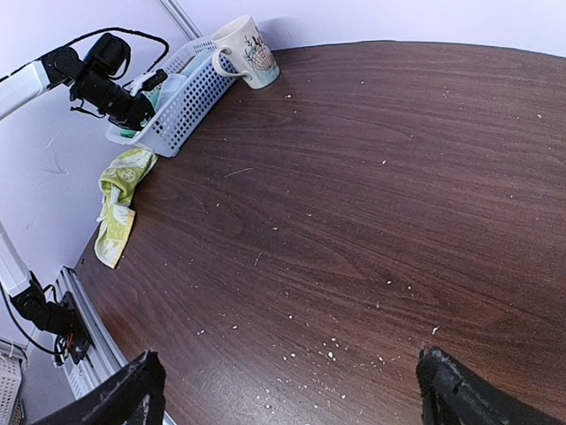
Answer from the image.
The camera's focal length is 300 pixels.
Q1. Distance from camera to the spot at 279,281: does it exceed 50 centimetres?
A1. no

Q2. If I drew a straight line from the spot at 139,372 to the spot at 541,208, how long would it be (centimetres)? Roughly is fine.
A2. 35 centimetres

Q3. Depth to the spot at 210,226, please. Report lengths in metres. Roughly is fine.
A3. 0.44 metres

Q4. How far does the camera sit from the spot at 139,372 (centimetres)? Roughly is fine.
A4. 8 centimetres

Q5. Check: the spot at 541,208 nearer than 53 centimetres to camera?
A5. yes

